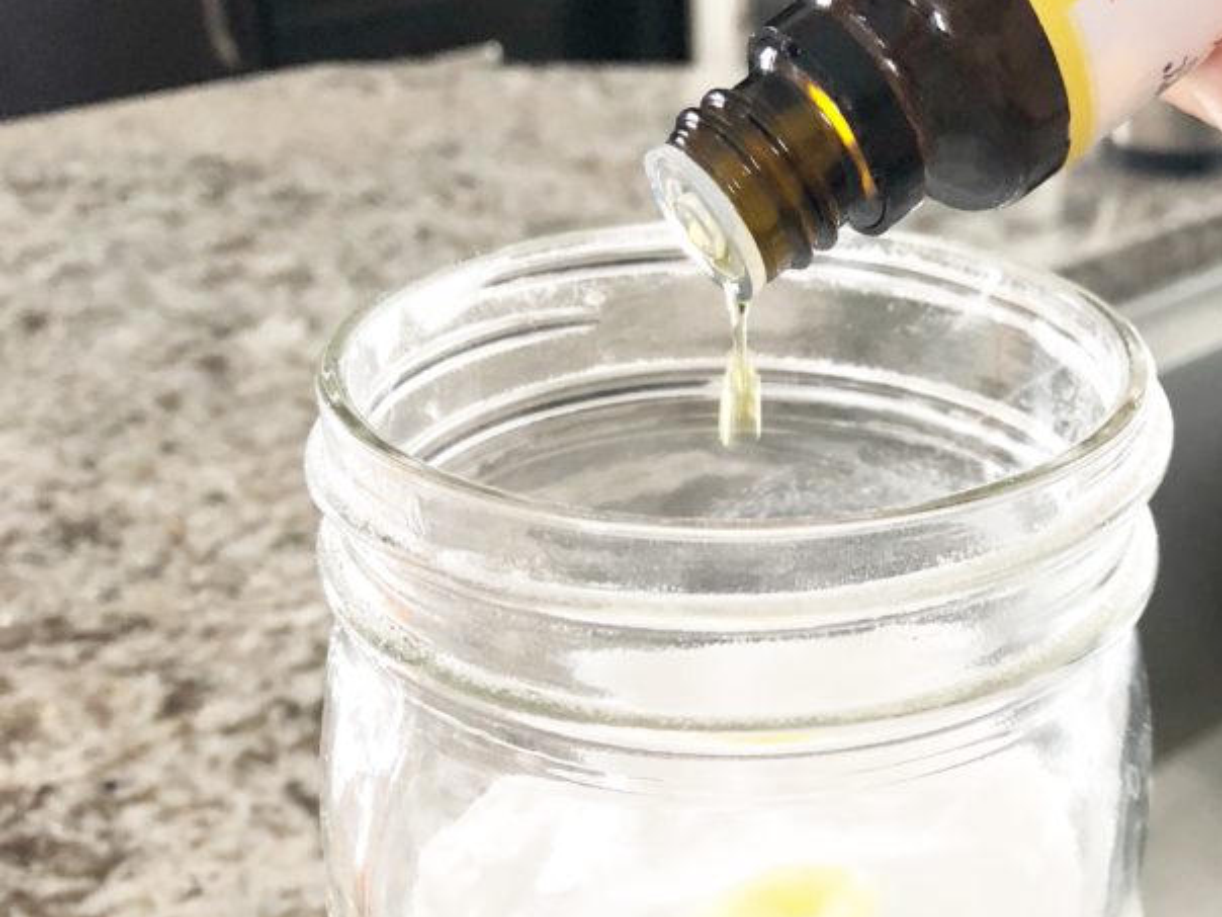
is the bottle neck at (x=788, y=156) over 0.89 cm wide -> yes
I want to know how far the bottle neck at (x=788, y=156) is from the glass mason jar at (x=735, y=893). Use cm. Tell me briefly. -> approx 7.2 cm
